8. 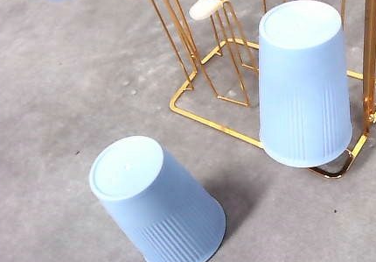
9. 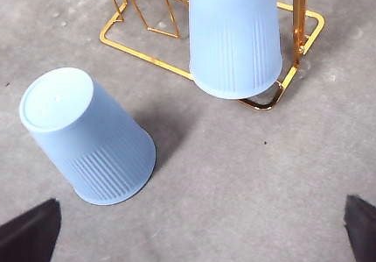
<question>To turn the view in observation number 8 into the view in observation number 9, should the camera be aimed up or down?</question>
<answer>down</answer>
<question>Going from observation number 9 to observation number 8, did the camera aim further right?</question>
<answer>no</answer>
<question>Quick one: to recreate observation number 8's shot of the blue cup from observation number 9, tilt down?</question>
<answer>no</answer>
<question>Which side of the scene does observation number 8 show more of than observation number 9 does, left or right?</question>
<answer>left</answer>
